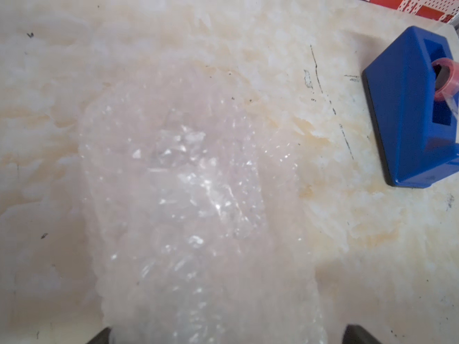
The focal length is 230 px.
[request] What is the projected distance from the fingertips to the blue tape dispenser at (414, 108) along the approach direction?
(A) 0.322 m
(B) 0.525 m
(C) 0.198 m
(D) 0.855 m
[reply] (C)
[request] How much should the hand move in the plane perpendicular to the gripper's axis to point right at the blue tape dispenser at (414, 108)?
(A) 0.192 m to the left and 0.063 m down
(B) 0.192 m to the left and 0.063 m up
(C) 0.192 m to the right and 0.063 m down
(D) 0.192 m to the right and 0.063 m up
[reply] (D)
